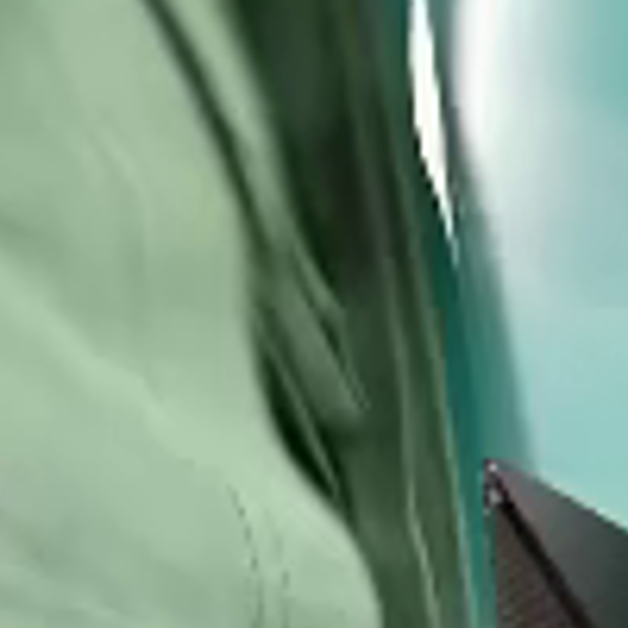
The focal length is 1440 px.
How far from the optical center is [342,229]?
9.06 inches

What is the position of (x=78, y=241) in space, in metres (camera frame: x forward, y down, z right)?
(0.250, -0.013, -0.041)

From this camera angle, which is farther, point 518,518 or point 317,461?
point 317,461

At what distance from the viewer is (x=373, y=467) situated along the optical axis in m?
0.250

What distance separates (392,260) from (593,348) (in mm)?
33

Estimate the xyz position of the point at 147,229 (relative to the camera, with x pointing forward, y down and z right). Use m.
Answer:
(0.243, -0.014, -0.028)

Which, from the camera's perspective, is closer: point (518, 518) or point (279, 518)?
point (518, 518)

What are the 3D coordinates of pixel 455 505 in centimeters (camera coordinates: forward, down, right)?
(24.8, 3.2, 2.4)

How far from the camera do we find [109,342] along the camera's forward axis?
0.851ft

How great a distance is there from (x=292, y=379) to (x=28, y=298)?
0.052 m

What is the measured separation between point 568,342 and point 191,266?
0.207ft

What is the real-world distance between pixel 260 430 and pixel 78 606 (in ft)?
0.225

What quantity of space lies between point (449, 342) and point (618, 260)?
0.031 metres

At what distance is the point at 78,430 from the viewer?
0.894 ft

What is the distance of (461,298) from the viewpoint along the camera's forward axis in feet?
0.754

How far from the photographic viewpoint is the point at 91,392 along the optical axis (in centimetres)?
26.7

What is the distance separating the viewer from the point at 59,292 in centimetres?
25.7

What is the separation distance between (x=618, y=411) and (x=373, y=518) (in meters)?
0.049

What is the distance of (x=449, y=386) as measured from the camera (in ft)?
0.780

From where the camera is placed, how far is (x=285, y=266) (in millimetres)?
237

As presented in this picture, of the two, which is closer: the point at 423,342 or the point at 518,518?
the point at 518,518
